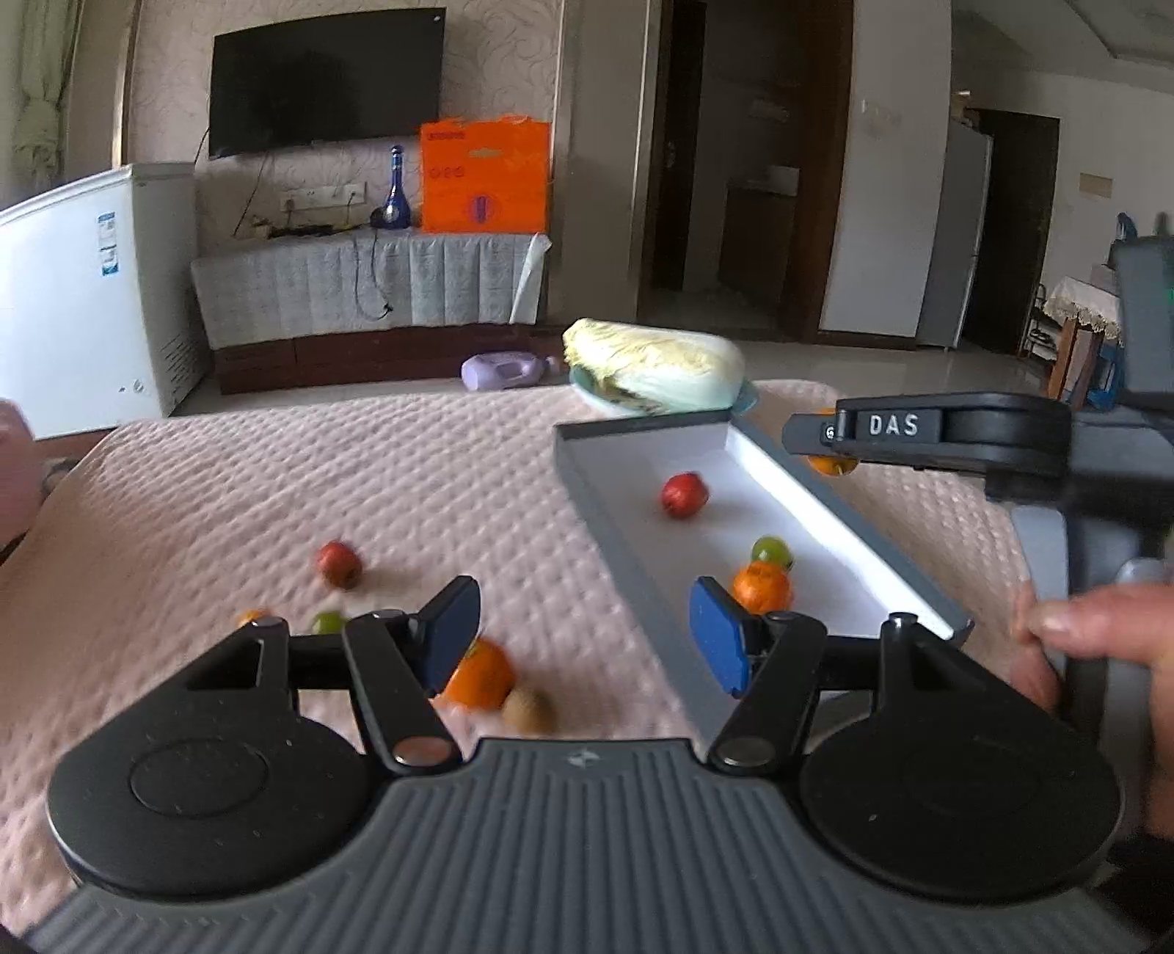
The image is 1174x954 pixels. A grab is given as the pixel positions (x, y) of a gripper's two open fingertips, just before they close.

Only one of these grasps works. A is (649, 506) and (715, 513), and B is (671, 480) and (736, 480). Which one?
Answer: A

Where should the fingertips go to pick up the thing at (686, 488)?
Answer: [[649, 524], [712, 496]]

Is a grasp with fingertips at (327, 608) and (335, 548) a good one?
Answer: Yes

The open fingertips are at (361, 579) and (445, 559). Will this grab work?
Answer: No

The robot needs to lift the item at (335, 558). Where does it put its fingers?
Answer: [[301, 583], [384, 567]]

